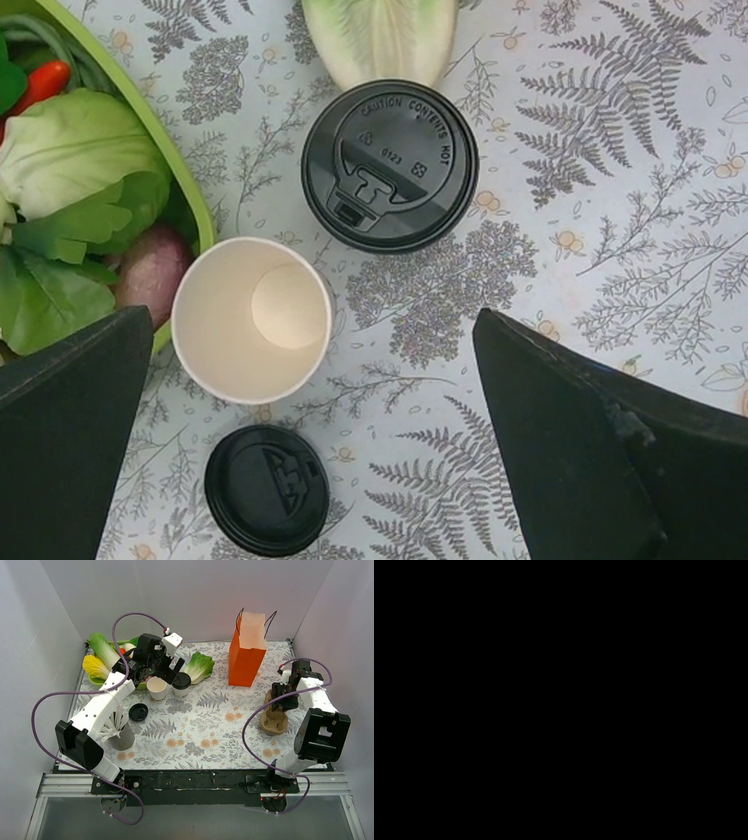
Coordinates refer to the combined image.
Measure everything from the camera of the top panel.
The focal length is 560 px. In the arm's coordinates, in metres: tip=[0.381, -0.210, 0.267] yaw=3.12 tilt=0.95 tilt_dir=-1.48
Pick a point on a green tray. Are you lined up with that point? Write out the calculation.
Green tray: at (190, 186)
Going straight down, the gripper lands at: (371, 303)
Error right in the picture ≈ -0.102 m
Error up in the picture ≈ 0.070 m
Picture right, in the arm's axes = (cos(yaw), sin(yaw)) = (cos(3.12), sin(3.12)) = (-1.000, 0.022)
Picture up, in the arm's axes = (-sin(yaw), cos(yaw)) = (-0.022, -1.000)
Move = error right · picture right + error up · picture up = -0.102 · (-1.000, 0.022) + 0.070 · (-0.022, -1.000) = (0.100, -0.072) m
New position = tip + move = (0.381, -0.210) + (0.100, -0.072) = (0.481, -0.282) m
Length of the move = √(0.100² + (-0.072)²) = 0.123 m
Lined up (within 0.02 m)? 0.123 ≥ 0.02, so no
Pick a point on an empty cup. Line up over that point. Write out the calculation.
Empty cup: at (254, 321)
Going straight down, the gripper lands at: (371, 303)
Error right in the picture ≈ -0.083 m
Error up in the picture ≈ -0.014 m
Picture right, in the arm's axes = (cos(yaw), sin(yaw)) = (cos(3.12), sin(3.12)) = (-1.000, 0.022)
Picture up, in the arm's axes = (-sin(yaw), cos(yaw)) = (-0.022, -1.000)
Move = error right · picture right + error up · picture up = -0.083 · (-1.000, 0.022) + (-0.014) · (-0.022, -1.000) = (0.083, 0.012) m
New position = tip + move = (0.381, -0.210) + (0.083, 0.012) = (0.464, -0.198) m
Length of the move = √(0.083² + 0.012²) = 0.084 m
Lined up before the move (within 0.02 m)? 0.084 ≥ 0.02, so no
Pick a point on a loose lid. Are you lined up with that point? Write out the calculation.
Loose lid: at (269, 488)
Going straight down, the gripper lands at: (371, 303)
Error right in the picture ≈ -0.072 m
Error up in the picture ≈ -0.133 m
Picture right, in the arm's axes = (cos(yaw), sin(yaw)) = (cos(3.12), sin(3.12)) = (-1.000, 0.022)
Picture up, in the arm's axes = (-sin(yaw), cos(yaw)) = (-0.022, -1.000)
Move = error right · picture right + error up · picture up = -0.072 · (-1.000, 0.022) + (-0.133) · (-0.022, -1.000) = (0.075, 0.131) m
New position = tip + move = (0.381, -0.210) + (0.075, 0.131) = (0.456, -0.079) m
Length of the move = √(0.075² + 0.131²) = 0.151 m
Lined up (within 0.02 m)? 0.151 ≥ 0.02, so no
